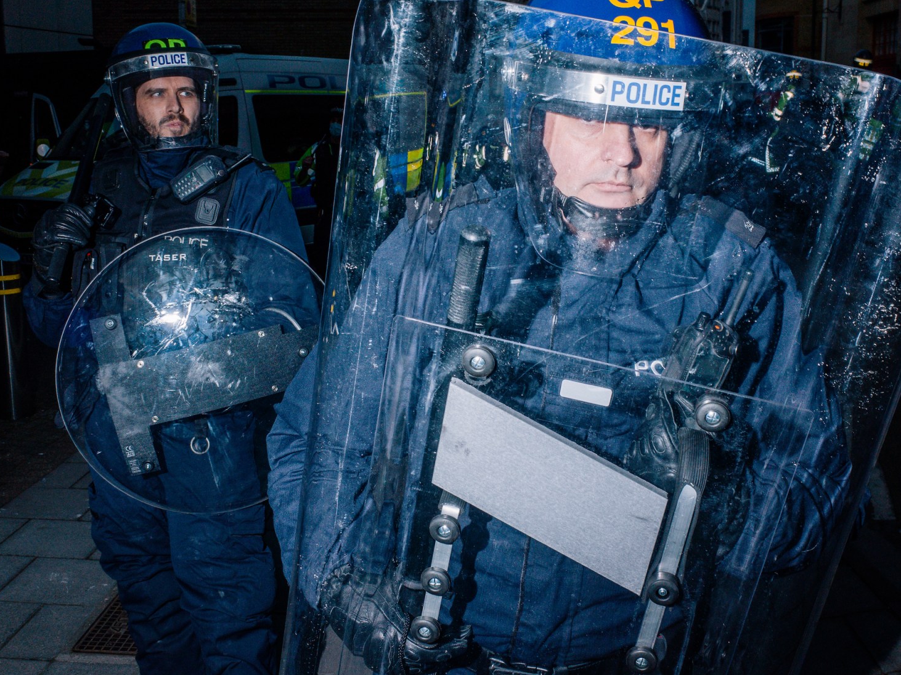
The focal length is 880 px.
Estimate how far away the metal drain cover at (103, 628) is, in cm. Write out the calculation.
Edges: (72, 648), (136, 648)
True span ≈ 23.7 cm
Span in pixels = 136 − 72 = 64 px
Distance = focal length × true span ÷ span in pixels = 880 × 23.7 ÷ 64 = 325.9 cm
